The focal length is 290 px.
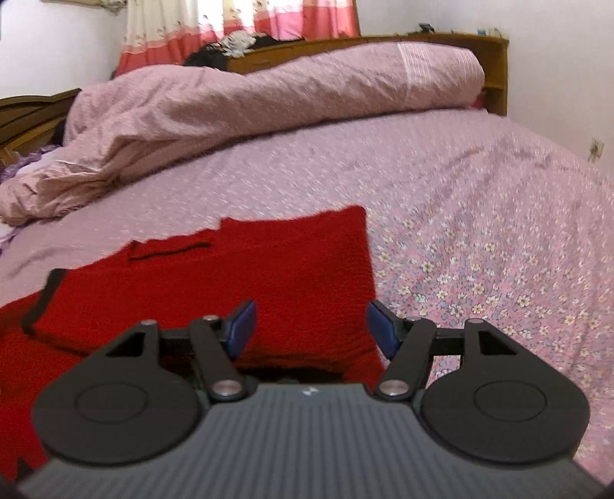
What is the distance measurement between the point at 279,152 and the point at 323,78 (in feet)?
0.765

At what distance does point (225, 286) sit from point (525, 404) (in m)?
0.232

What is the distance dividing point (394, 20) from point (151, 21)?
2.266 m

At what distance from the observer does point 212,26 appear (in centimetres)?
204.5

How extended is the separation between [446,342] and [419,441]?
0.166 feet

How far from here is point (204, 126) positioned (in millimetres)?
598

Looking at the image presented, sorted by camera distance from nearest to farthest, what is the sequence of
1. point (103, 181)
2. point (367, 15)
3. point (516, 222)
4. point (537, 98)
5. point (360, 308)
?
point (360, 308)
point (516, 222)
point (103, 181)
point (537, 98)
point (367, 15)

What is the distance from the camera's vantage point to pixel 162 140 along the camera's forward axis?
0.578 metres

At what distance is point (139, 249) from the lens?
1.067ft

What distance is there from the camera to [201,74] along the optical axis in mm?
1114

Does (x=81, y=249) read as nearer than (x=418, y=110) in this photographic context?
Yes

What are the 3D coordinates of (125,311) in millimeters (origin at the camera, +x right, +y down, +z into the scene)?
(-178, 70, 224)

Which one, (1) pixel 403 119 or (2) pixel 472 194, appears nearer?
(2) pixel 472 194

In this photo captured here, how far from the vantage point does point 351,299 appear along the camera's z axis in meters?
0.195

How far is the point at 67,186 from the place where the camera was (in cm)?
54.3

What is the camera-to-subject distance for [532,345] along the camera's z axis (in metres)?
0.146

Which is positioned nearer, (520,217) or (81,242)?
(520,217)

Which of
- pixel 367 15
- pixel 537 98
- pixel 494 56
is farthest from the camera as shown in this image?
pixel 367 15

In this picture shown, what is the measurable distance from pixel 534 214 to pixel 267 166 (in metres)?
0.419

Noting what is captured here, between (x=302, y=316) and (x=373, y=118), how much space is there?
0.587 m

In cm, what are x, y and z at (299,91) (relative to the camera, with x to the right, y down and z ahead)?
(-2.8, -33.3, 59.1)

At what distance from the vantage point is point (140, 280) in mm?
263

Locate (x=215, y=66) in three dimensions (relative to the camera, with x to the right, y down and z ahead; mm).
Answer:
(-762, -1348, 1876)
